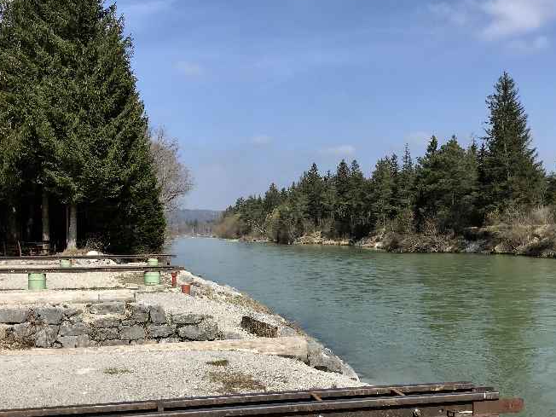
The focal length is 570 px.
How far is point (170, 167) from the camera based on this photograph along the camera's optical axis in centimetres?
4607

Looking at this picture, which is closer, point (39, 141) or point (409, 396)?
point (409, 396)

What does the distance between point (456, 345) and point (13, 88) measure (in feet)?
76.5

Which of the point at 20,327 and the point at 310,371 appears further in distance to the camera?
the point at 20,327

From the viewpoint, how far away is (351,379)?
9405 mm

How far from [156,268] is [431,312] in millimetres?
9521

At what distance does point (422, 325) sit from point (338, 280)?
568 inches

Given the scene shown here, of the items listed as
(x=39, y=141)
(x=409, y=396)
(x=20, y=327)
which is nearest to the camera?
(x=409, y=396)

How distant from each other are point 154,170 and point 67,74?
7.61 meters

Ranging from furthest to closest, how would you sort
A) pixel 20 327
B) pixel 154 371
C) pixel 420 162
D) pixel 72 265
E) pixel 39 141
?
pixel 420 162, pixel 39 141, pixel 72 265, pixel 20 327, pixel 154 371

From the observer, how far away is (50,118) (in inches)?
1067

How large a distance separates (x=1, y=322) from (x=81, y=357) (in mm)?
3064

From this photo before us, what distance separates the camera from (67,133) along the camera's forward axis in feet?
87.5

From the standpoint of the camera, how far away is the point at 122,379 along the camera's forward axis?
7.66m

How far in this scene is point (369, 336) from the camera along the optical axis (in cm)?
1611

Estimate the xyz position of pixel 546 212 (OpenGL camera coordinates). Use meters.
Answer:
(27.15, -0.45, -57.32)

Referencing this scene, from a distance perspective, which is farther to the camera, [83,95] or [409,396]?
[83,95]

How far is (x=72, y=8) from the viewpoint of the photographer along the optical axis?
94.6ft

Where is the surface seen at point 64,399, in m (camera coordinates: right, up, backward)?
(-2.53, -2.26, -6.73)

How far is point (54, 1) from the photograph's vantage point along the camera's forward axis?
28.7 meters

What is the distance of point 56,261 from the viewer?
73.6 ft

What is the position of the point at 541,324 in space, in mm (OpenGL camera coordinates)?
(7987, -3508, -16893)

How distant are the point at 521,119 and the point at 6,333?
7215cm
